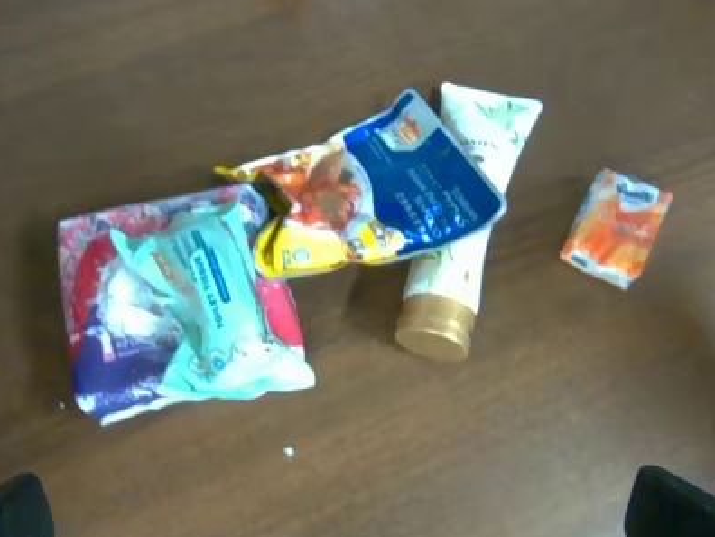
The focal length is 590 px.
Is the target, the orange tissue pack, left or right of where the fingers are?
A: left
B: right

B

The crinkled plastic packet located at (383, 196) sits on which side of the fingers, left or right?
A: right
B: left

A

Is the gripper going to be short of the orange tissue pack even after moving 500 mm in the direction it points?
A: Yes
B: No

B

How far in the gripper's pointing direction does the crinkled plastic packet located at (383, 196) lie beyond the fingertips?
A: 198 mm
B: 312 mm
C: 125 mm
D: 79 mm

B

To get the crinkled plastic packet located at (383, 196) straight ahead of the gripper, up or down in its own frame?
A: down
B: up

A

